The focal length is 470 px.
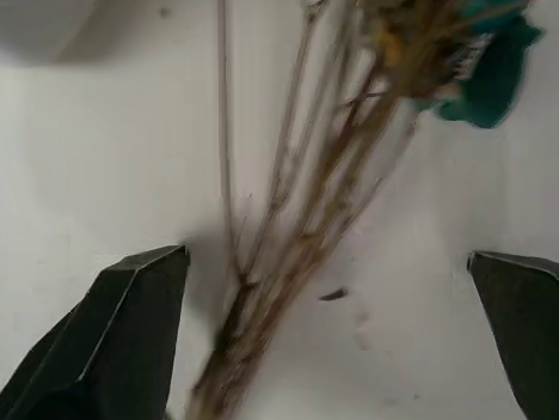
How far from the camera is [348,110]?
0.324 ft

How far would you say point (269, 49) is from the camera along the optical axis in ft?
0.33

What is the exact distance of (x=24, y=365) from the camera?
6.4cm

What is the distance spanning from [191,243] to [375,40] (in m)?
0.06

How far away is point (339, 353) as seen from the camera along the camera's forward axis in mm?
107

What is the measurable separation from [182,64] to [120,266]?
4.7cm

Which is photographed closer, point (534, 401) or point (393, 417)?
point (534, 401)

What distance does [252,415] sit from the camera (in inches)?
4.21

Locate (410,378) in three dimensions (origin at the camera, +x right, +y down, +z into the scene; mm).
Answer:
(31, 39, 107)

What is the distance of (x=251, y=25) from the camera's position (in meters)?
0.10

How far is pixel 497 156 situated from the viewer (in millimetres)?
104

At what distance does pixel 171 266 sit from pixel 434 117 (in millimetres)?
64

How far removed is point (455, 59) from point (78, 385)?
0.08 metres

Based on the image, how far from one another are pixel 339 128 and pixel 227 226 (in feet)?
0.11

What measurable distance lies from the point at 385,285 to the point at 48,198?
0.259 ft

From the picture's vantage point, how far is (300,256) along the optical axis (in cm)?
10.5

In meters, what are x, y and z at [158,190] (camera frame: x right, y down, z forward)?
(-0.027, -0.004, 0.105)

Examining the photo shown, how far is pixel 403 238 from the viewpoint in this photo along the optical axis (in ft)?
0.35

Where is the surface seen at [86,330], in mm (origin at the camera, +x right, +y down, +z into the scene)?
(-27, 17, 65)
